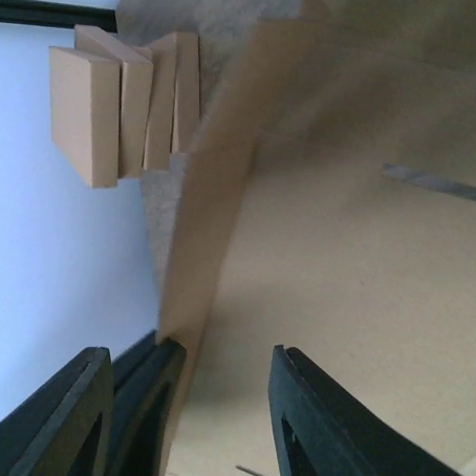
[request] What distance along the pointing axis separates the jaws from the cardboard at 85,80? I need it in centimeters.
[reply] Still 36.0 cm.
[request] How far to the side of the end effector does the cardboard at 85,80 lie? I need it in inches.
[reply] About 4.2 in to the left, I think.
